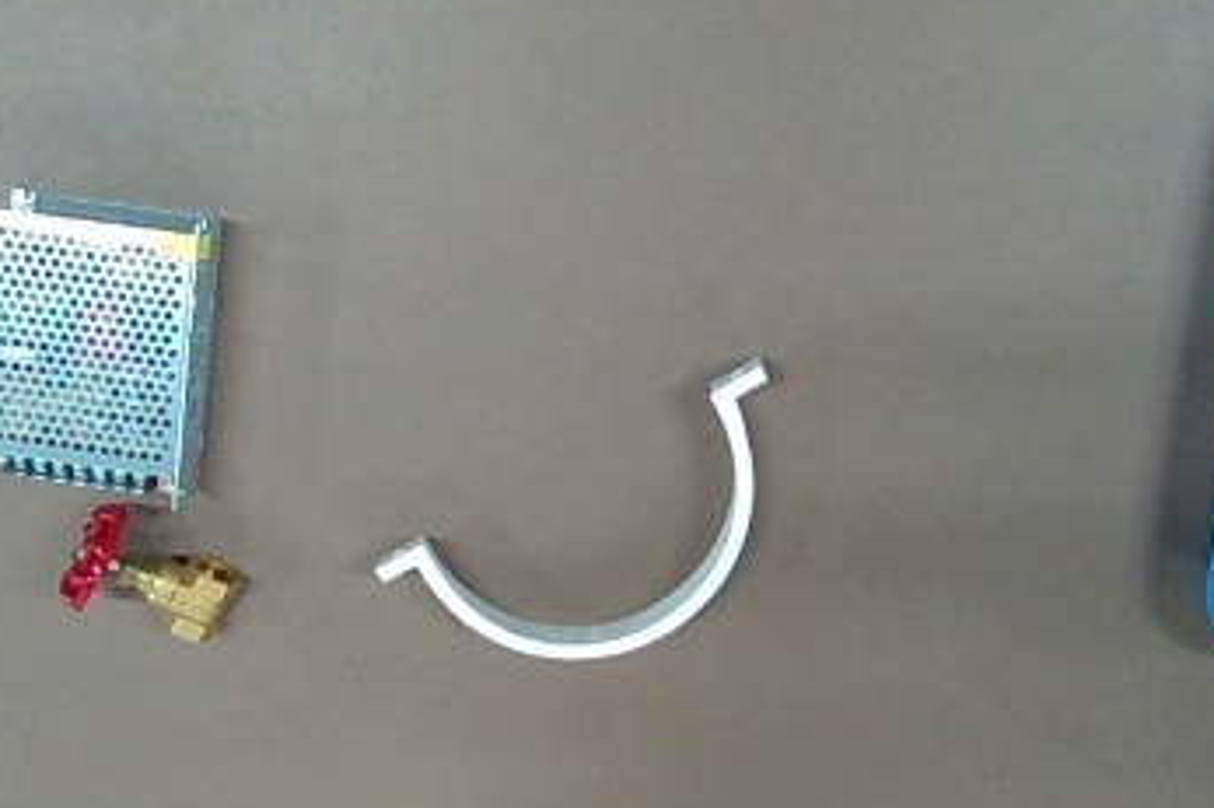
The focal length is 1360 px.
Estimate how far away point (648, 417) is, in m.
0.623
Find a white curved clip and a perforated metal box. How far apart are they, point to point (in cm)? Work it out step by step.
White curved clip: pixel (572, 641), depth ≈ 62.9 cm
Perforated metal box: pixel (89, 292), depth ≈ 58.8 cm
Gap across the image ≈ 26.3 cm
Depth gap = 62.9 - 58.8 = 4.1 cm
Total distance = √(gap across the image² + depth gap²) = √(26.3² + 4.1²) = 26.6 cm
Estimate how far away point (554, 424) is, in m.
0.626
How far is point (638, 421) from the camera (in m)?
0.624
